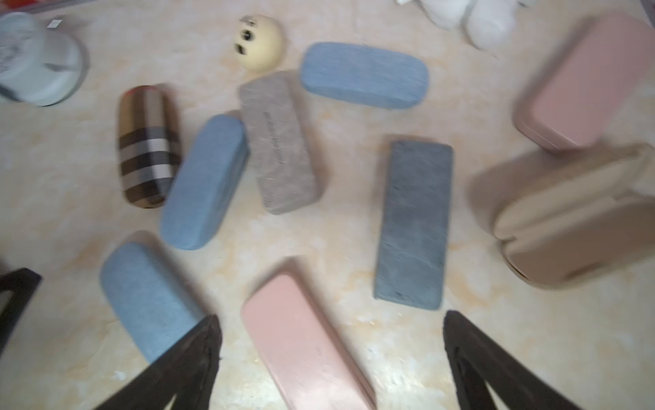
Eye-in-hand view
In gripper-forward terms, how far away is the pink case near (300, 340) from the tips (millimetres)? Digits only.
88
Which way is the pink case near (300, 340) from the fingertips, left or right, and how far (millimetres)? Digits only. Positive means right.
-29
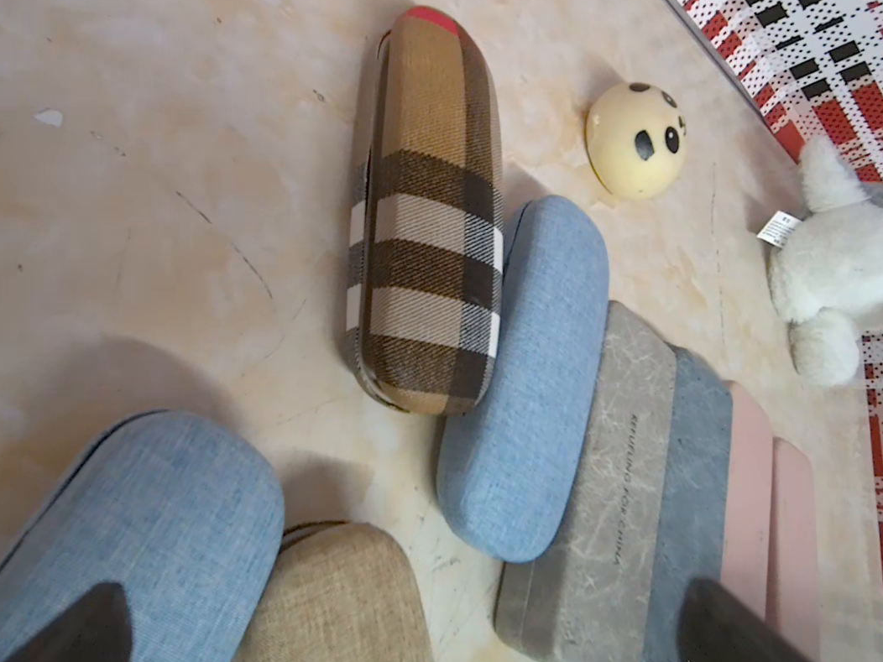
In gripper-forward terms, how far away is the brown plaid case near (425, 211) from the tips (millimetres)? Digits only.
135
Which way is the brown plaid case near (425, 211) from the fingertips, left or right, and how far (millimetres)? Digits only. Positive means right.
9
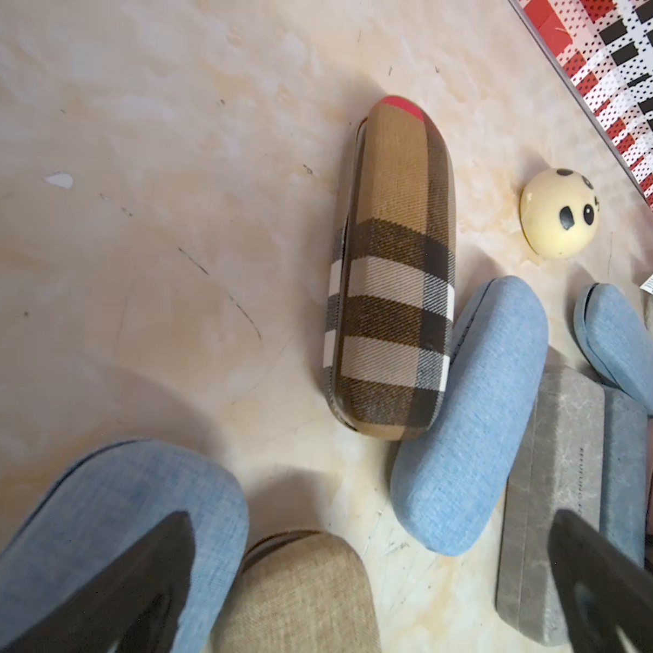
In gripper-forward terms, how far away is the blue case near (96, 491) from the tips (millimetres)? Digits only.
8
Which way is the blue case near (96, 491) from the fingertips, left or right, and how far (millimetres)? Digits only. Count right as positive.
-74
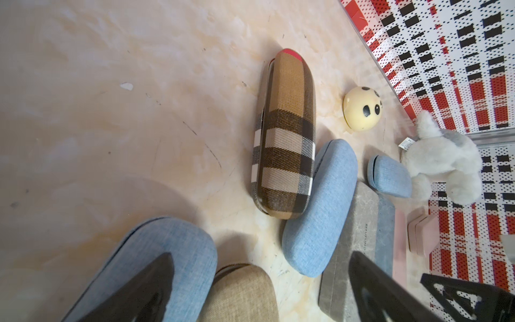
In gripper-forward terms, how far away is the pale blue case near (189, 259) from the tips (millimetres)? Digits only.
9
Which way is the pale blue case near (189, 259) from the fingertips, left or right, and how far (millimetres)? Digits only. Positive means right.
-43
